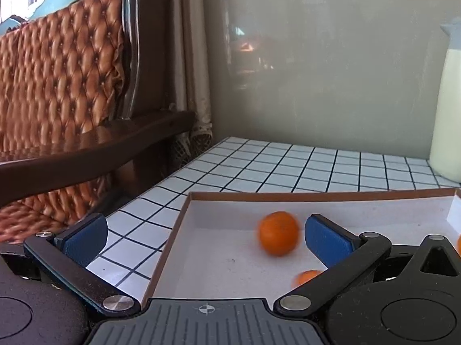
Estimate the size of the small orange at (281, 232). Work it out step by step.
Physical size ≈ 4.2 cm
Edges: (259, 242), (298, 225)
Size in the image = √((298 - 259)² + (242 - 225)²) = 43 px
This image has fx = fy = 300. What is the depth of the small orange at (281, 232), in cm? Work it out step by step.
Depth = focal length · physical size / size in the image = 300 · 4.2 / 43 = 29.3 cm
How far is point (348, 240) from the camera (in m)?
0.10
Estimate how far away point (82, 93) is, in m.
0.60
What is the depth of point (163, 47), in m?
0.63
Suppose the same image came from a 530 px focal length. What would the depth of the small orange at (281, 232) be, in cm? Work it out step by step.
Depth = focal length · physical size / size in the image = 530 · 4.2 / 43 = 51.8 cm
